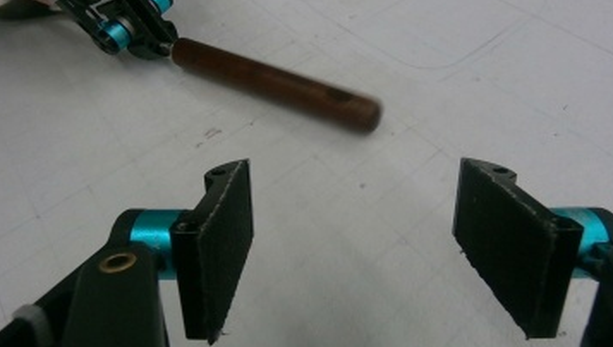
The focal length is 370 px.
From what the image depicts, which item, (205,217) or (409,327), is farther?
(409,327)

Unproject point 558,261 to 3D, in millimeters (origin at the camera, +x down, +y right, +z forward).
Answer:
(16, 46, 67)

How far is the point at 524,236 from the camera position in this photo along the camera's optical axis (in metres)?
0.07

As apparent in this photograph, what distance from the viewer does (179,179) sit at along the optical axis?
182mm

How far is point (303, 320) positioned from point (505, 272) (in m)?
0.08

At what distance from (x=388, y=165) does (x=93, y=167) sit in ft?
0.48

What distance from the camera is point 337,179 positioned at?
6.94 inches

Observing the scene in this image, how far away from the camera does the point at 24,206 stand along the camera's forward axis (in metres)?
0.18

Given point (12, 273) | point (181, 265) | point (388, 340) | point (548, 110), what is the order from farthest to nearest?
point (548, 110) → point (12, 273) → point (388, 340) → point (181, 265)

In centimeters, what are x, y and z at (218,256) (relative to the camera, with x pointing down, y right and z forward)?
(1.7, -1.8, 7.7)

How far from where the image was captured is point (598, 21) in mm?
230

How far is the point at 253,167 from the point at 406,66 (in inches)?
4.30

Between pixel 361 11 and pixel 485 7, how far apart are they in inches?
3.26

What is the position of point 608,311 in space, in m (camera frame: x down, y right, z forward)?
(0.023, 0.050, 0.060)

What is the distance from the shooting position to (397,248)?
155mm

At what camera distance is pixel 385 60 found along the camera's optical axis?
221mm

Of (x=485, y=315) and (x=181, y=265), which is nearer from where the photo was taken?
(x=181, y=265)

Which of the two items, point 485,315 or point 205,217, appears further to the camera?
point 485,315

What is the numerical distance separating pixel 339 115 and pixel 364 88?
0.04 meters

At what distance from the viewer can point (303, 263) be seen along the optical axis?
154 mm

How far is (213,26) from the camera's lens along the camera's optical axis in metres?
0.25

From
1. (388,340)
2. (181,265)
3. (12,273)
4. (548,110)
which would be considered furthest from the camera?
(548,110)

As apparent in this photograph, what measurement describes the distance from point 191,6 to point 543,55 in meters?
0.23
